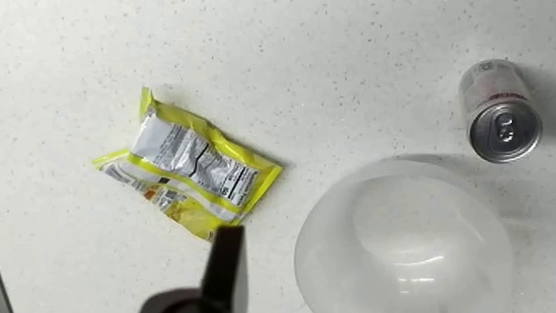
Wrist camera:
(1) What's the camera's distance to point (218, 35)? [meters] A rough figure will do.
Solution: Approximately 0.60 m.
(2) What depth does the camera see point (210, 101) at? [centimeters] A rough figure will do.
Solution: Approximately 63 cm.
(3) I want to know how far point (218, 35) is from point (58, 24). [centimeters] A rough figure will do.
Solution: Approximately 16 cm.
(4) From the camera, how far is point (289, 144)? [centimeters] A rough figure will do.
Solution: Approximately 63 cm.
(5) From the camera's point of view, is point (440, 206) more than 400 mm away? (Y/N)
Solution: Y.
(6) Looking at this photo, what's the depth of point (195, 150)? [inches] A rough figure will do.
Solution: Approximately 24 in.
